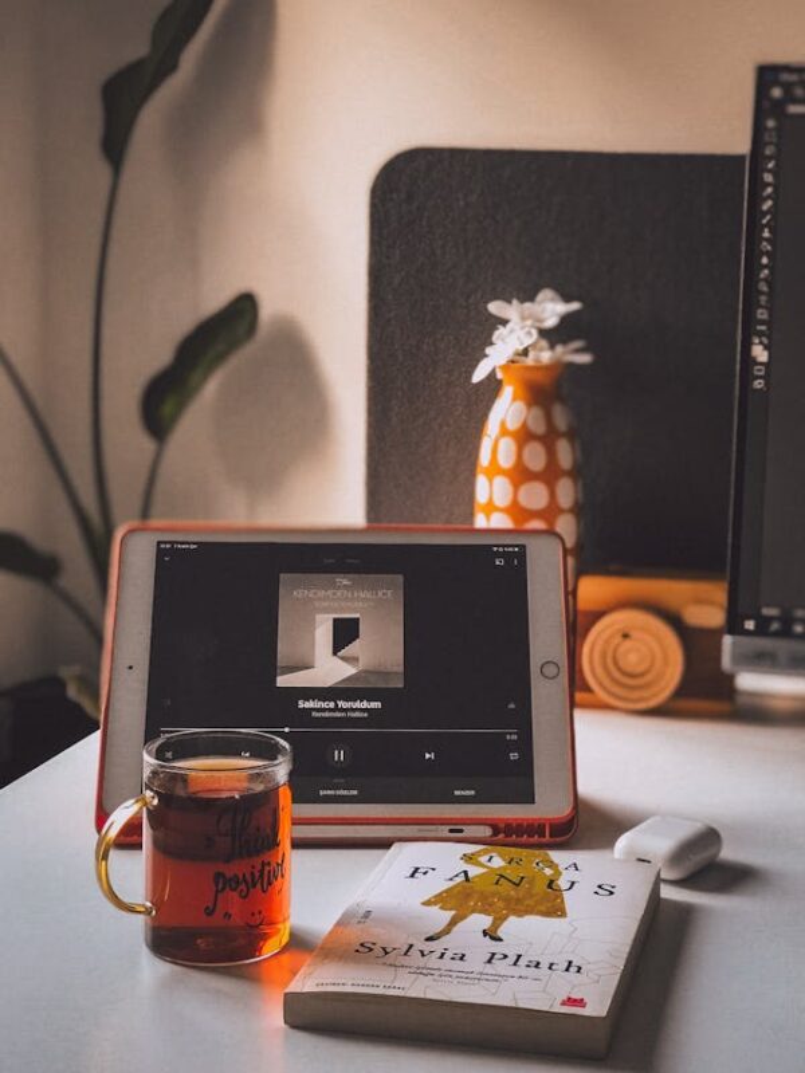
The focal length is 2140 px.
1. Need depth of the ipad at (x=354, y=672) from the camera.
3.7 ft
2. What's the depth to the orange polka dot vase at (x=530, y=427)?
4.4 ft
3. What's the overall length of the ipad at (x=354, y=672)?
0.8 ft
